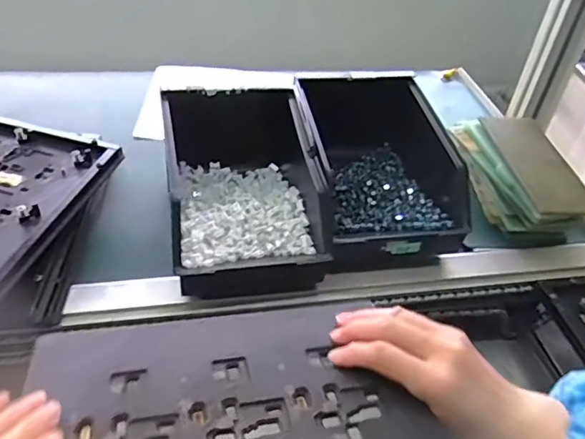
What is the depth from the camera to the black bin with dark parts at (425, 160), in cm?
62.2
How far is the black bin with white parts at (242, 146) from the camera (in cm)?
57.5
